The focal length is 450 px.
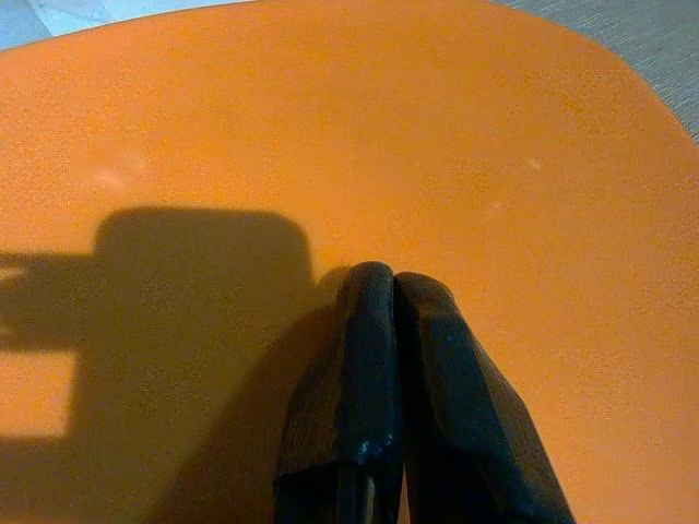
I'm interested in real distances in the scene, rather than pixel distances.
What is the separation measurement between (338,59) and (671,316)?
0.379ft

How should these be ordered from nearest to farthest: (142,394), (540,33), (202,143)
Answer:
(142,394) < (202,143) < (540,33)

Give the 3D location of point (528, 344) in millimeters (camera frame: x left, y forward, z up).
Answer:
(-42, 108, -21)

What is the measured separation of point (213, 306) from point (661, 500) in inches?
4.21

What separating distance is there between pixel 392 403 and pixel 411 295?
27 mm

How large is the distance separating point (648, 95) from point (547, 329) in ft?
0.306

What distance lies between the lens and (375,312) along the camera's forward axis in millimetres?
76

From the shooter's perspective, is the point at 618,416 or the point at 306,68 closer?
the point at 618,416

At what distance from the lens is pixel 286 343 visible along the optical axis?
0.335 feet

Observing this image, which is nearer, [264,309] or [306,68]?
[264,309]

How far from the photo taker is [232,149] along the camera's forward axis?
0.118m

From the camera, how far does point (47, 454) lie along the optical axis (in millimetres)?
86

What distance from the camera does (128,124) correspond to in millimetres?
114

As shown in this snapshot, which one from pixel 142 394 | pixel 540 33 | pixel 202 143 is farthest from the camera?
pixel 540 33

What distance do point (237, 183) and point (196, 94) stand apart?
0.093ft

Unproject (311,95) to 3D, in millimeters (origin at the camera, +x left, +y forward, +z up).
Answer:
(12, 127, 47)

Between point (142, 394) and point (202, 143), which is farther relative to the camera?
point (202, 143)

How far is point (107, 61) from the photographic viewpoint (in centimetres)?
11.6

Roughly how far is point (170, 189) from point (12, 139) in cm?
3.8

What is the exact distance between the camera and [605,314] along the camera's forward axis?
0.113 m

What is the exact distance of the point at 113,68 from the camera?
116mm

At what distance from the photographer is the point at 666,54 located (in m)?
0.184

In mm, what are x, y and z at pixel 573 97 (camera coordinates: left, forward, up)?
(-71, 143, 53)
